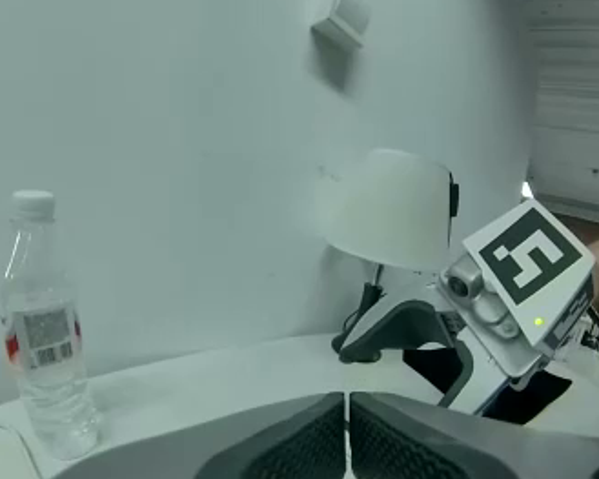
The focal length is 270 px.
(1) depth from camera for the spot at (324, 130)
I need it in centimeters. Roughly is fine. Return JSON.
Solution: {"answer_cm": 47}
(2) From where this photo was taken, how far away is the spot at (474, 263)? I need it in centimeters. Roughly is fine. Return JSON.
Solution: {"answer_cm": 17}
(3) Find the distance between the white lamp at (388, 206) and the spot at (456, 392). I need it in centimeters. Roughly is fine. Return JSON.
Solution: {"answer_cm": 28}
(4) The white lamp at (388, 206) and the spot at (456, 392): which one is nearer to the camera? Return JSON.
Solution: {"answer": "spot at (456, 392)"}
(5) Which has the lower depth value, the spot at (104, 310) or the spot at (317, 312)? Return JSON.
Solution: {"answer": "spot at (104, 310)"}
(6) Give me the depth of the spot at (255, 277). I need it in centimeters. Roughly is fine. Return JSON.
Solution: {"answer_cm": 45}
(7) Give me the range from the camera to the spot at (334, 88). I need it in centimeters. Roughly is fine. Return JSON.
Solution: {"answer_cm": 46}
